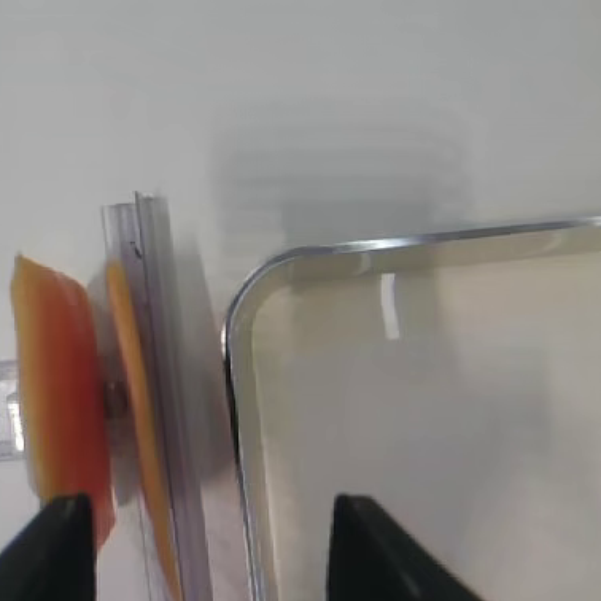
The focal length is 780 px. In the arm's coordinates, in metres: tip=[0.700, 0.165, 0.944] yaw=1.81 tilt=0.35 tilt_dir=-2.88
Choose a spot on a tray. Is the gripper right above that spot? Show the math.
Tray: at (507, 382)
Spot straight below the gripper: (209, 416)
Error right in the picture ≈ 0.106 m
Error up in the picture ≈ 0.012 m
Picture right, in the arm's axes = (cos(yaw), sin(yaw)) = (cos(1.81), sin(1.81)) = (-0.237, 0.972)
Picture up, in the arm's axes = (-sin(yaw), cos(yaw)) = (-0.972, -0.237)
Move = error right · picture right + error up · picture up = 0.106 · (-0.237, 0.972) + 0.012 · (-0.972, -0.237) = (-0.037, 0.100) m
Goal = tip + move = (0.700, 0.165) + (-0.037, 0.100) = (0.663, 0.265) m
Length of the move = √((-0.037)² + 0.100²) = 0.107 m
Lined up (within 0.02 m)? 0.107 ≥ 0.02, so no
